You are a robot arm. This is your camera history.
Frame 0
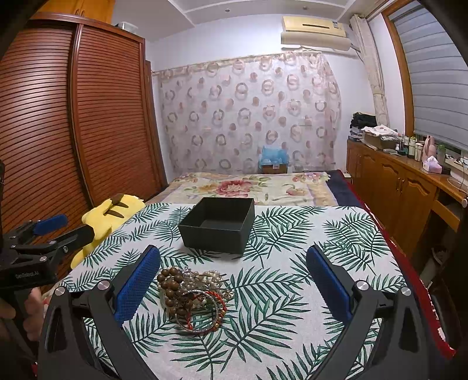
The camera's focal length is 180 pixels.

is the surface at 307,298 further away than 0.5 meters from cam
no
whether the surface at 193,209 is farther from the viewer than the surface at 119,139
no
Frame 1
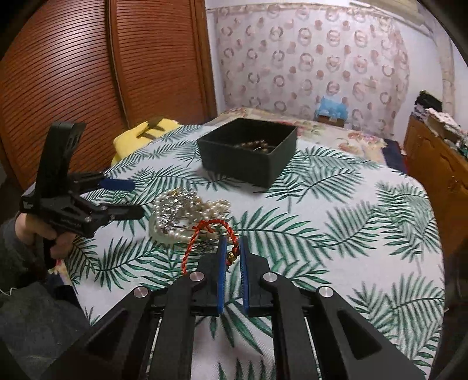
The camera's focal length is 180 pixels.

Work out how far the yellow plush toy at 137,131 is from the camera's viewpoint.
~0.675 meters
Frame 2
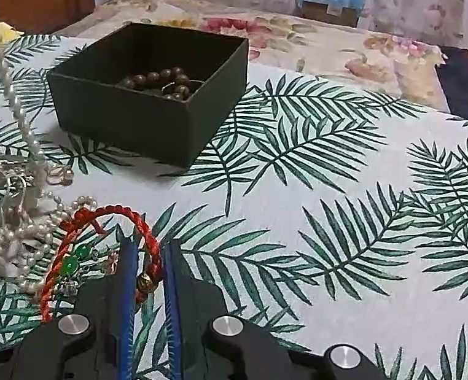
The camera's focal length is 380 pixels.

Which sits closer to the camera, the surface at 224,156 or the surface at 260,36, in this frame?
the surface at 224,156
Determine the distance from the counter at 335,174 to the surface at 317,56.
~0.956 meters
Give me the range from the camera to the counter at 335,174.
~0.279 meters
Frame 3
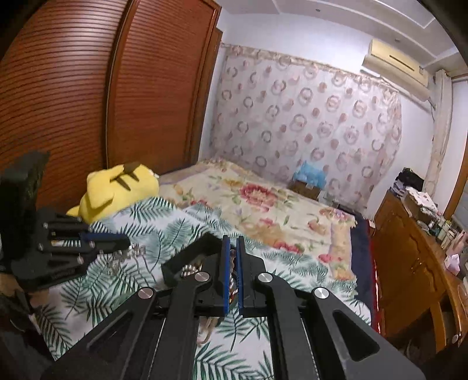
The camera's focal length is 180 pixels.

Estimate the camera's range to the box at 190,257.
~0.333 meters
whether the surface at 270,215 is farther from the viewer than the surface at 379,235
no
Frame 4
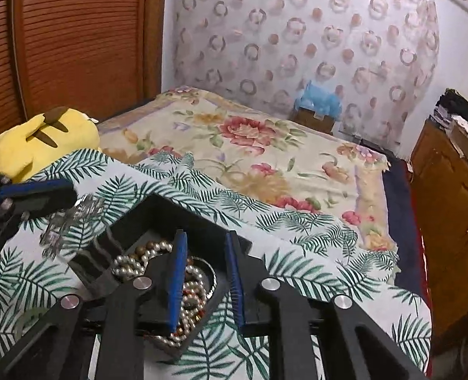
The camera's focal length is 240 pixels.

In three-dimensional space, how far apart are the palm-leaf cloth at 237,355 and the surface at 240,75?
~2.067 meters
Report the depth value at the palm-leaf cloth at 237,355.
~0.189 meters
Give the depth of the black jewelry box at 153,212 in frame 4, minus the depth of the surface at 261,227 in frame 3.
-0.671 meters
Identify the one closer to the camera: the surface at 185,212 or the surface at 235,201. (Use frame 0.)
the surface at 235,201
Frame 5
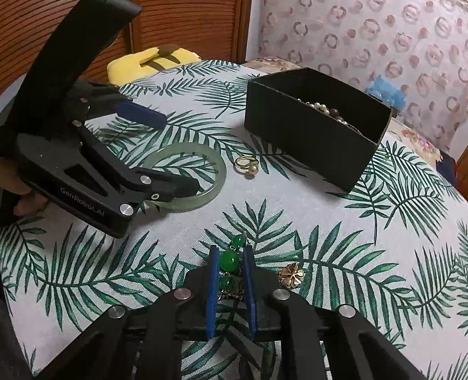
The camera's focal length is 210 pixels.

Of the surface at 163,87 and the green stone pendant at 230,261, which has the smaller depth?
the green stone pendant at 230,261
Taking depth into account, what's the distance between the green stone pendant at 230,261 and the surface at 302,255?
~0.050 meters
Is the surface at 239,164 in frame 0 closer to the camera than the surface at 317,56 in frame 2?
no
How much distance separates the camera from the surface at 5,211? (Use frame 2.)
~0.227 meters
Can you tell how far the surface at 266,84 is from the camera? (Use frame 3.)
~1.776 meters
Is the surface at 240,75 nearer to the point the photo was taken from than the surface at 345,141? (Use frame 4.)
no
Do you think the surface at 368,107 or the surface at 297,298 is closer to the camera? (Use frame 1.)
the surface at 297,298
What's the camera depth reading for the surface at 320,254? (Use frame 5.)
~0.133 meters
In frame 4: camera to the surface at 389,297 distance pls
~0.246 meters
